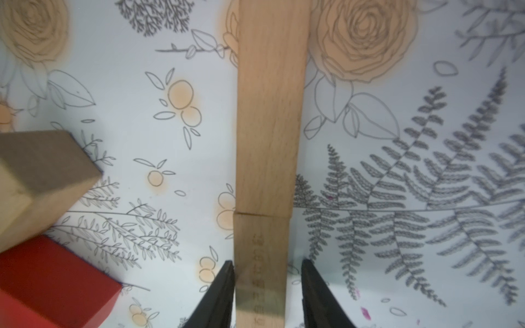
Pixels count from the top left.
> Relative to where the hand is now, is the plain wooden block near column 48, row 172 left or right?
left
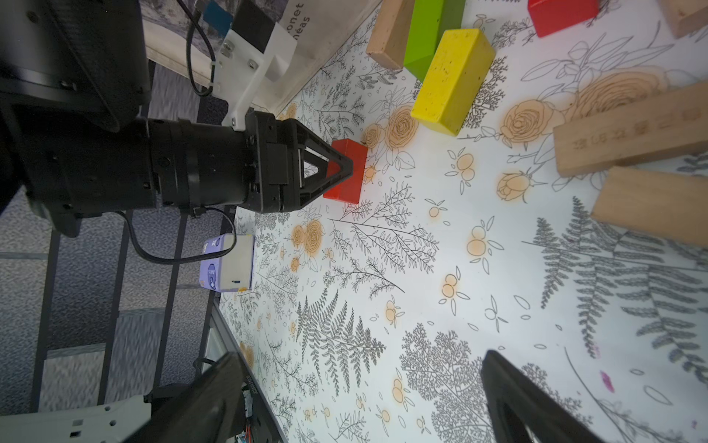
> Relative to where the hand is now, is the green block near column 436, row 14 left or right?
right
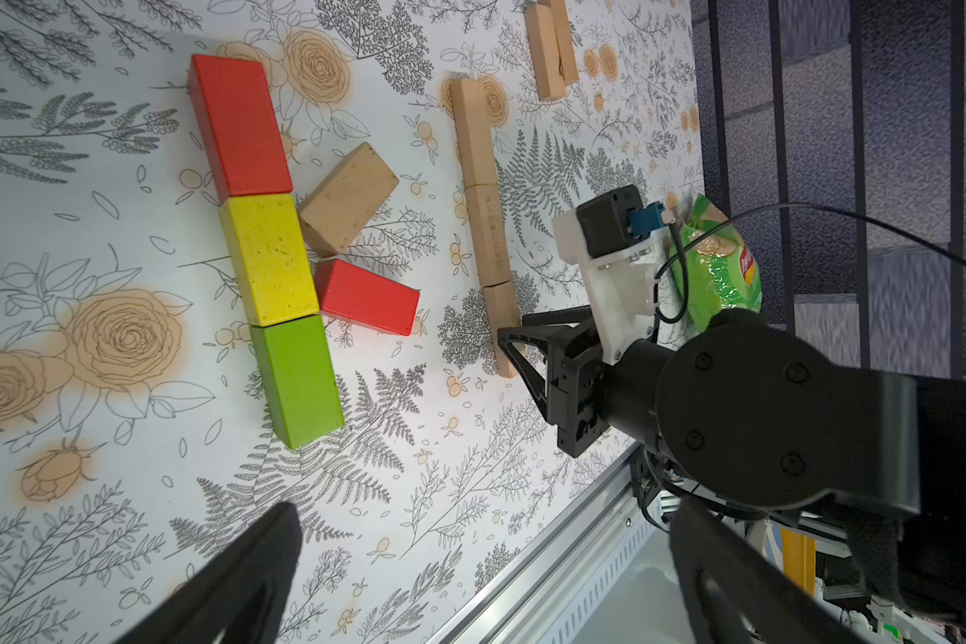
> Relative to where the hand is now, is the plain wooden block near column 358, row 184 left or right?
left
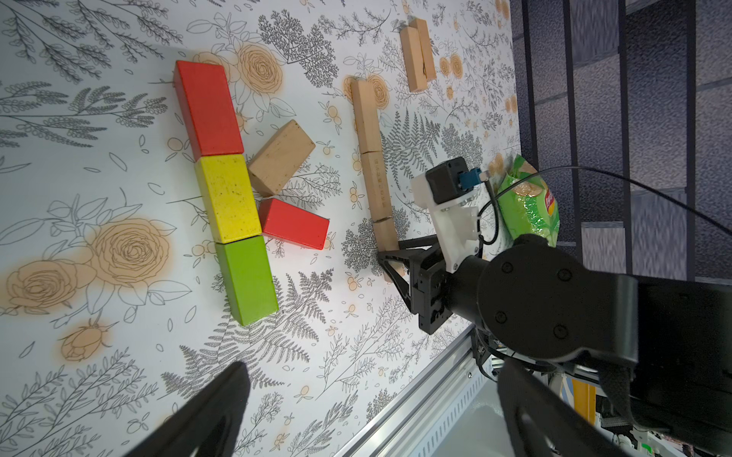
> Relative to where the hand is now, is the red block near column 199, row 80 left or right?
left
